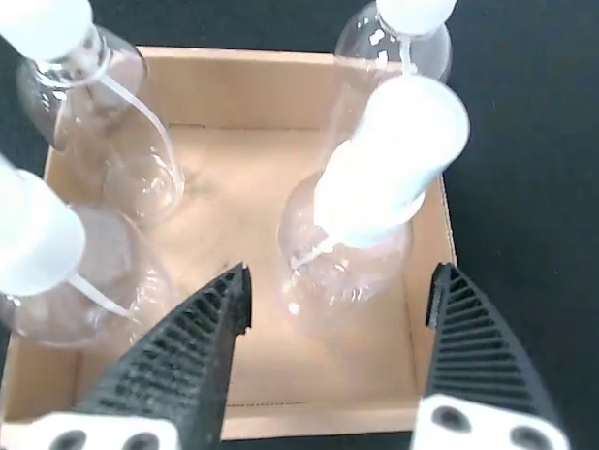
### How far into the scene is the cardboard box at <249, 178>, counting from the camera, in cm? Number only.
22.6

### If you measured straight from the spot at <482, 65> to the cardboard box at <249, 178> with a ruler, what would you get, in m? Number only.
0.152

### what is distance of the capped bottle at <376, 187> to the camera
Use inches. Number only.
3.2

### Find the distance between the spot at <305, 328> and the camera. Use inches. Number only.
7.9

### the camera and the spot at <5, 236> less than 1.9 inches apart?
No

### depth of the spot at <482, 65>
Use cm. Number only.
25.7

